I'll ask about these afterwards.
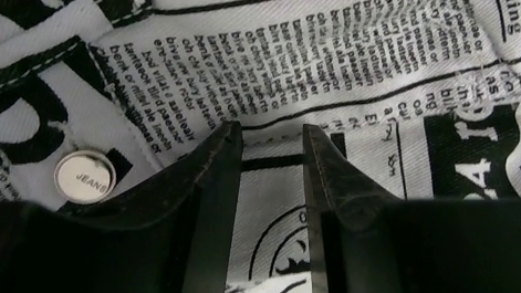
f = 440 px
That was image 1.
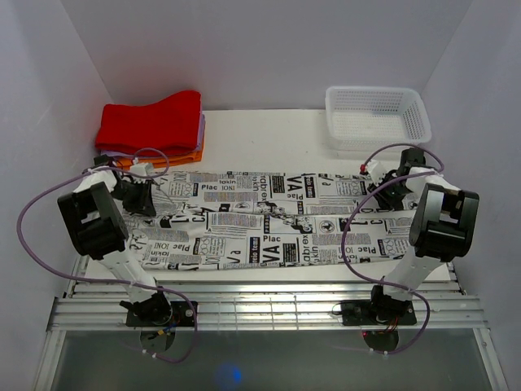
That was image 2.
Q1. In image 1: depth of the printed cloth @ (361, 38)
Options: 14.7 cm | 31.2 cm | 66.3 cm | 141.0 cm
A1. 14.7 cm

